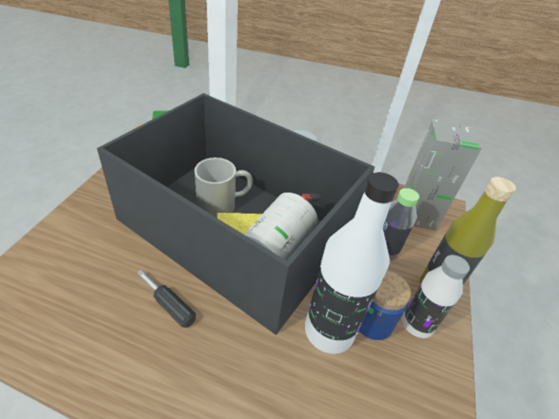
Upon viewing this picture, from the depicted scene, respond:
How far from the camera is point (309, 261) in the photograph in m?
0.548

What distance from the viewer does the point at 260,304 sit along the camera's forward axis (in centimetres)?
56.2

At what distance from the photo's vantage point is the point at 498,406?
4.779 ft

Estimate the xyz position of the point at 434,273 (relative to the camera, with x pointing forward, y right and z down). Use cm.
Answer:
(54.5, 21.2, 8.7)

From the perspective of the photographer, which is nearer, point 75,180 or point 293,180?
point 293,180

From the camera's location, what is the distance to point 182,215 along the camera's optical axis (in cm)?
55.2

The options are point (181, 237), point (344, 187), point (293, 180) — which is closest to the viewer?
point (181, 237)

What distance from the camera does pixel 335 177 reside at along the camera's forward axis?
681 millimetres

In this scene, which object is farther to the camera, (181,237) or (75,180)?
(75,180)

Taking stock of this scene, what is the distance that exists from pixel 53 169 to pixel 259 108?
4.809ft

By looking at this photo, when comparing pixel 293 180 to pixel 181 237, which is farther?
pixel 293 180

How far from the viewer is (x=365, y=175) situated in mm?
611

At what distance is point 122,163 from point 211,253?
201mm

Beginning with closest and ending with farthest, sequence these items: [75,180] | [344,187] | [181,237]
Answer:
[181,237] → [344,187] → [75,180]

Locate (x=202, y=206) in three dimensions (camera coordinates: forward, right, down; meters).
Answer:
(0.726, -0.152, -0.006)

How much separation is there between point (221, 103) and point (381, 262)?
46.3 cm

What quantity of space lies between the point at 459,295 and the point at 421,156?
0.913ft

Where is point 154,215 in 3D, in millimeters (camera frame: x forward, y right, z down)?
(607, -206, 9)

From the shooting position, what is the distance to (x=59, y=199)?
1.953 m

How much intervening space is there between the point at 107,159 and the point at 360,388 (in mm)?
514

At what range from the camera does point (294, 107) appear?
286.6 cm

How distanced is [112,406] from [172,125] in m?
0.479

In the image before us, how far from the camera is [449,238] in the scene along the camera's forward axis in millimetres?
595
